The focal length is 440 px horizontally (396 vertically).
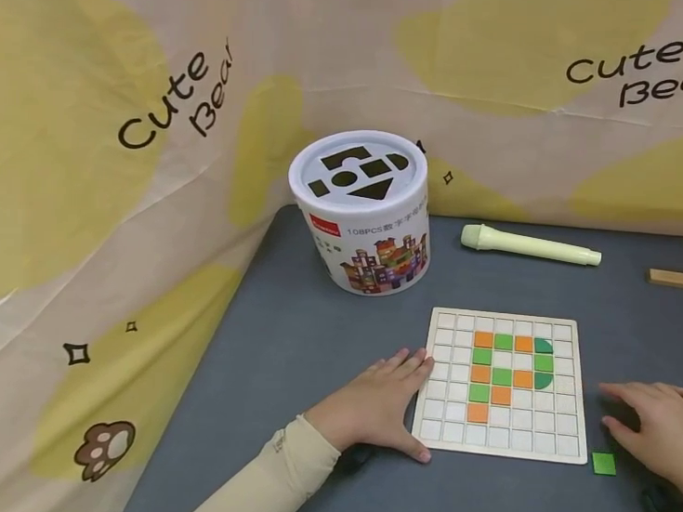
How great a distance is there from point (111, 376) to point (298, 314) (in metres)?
0.236

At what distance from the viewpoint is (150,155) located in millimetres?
507

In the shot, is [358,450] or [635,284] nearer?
[358,450]

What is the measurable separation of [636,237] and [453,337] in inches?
15.10

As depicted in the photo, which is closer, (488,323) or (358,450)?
(358,450)

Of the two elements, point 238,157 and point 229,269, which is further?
point 229,269

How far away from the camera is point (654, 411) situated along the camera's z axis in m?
0.423

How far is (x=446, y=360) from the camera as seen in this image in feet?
2.023

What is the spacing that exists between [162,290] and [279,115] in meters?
0.314

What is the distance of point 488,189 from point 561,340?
0.292m

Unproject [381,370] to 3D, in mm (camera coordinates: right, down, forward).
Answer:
(53, 172, 594)

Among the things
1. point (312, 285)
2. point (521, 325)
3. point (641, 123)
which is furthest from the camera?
point (312, 285)

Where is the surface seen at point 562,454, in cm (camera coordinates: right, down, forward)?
(27.2, 27.8, 50.3)

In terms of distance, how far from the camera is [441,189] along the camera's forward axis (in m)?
0.709

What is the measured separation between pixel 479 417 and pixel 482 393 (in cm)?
3.5

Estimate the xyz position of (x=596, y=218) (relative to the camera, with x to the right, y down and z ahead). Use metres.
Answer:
(0.421, -0.070, 0.664)

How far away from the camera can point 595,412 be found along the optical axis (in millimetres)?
525

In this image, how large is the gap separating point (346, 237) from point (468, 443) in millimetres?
334

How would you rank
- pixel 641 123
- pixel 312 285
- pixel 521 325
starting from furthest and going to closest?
pixel 312 285 > pixel 521 325 > pixel 641 123

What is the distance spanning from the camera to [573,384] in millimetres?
555

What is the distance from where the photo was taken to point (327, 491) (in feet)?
1.754

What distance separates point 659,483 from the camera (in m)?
0.425

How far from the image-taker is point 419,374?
58.3 centimetres
